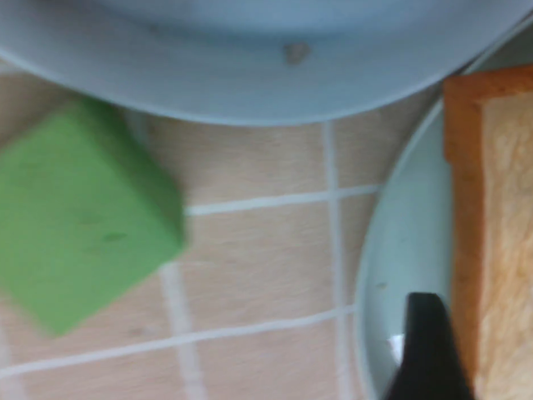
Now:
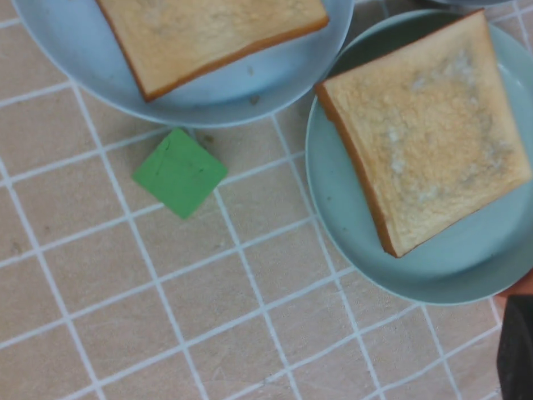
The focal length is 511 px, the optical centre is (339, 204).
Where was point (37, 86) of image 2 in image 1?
out of view
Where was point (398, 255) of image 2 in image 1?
out of view
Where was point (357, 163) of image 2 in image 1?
[470, 266]
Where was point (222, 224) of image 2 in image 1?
[161, 296]
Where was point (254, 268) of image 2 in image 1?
[204, 382]
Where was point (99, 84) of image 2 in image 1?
out of view
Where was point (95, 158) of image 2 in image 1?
out of view
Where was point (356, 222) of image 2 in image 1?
hidden
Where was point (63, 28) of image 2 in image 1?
out of view
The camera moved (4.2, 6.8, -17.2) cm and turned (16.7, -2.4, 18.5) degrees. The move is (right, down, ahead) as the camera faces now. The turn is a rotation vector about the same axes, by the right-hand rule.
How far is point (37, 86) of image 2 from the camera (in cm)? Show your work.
Same point in image 1: out of view, so can't triangulate
Depth ≈ 27.9 cm
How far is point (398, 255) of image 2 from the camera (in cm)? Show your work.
Same point in image 1: out of view, so can't triangulate
Depth ≈ 31.5 cm
